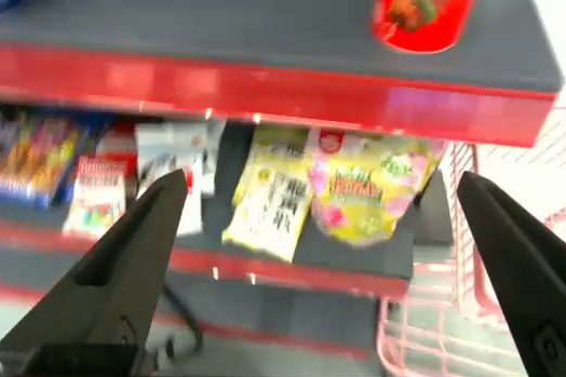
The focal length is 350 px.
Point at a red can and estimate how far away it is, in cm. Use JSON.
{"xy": [418, 25], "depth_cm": 23.1}
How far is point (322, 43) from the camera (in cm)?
25.7
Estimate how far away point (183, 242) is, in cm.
64.3
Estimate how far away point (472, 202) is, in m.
0.118
